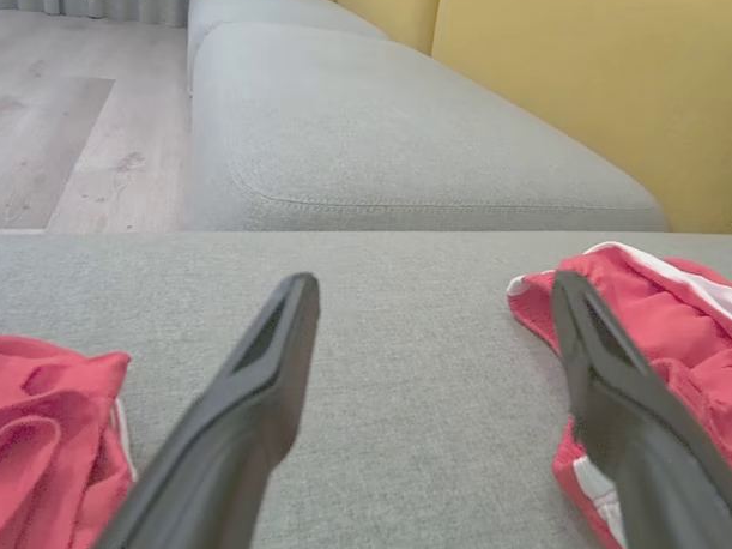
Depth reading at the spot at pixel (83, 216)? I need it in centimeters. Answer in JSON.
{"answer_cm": 119.8}
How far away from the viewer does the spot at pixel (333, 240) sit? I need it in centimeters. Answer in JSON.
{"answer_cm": 41.4}
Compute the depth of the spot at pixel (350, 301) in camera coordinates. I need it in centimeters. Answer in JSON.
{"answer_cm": 33.3}
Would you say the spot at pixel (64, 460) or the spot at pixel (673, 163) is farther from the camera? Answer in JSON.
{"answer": "spot at pixel (673, 163)"}
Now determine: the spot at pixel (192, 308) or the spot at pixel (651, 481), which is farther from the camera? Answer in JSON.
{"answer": "spot at pixel (192, 308)"}
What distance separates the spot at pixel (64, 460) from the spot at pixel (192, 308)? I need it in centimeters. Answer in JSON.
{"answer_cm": 13.6}
